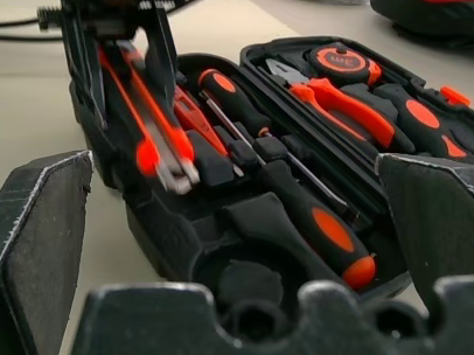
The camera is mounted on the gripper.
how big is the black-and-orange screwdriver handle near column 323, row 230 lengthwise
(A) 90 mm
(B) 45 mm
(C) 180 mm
A
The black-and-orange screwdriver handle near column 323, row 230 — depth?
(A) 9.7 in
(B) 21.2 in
A
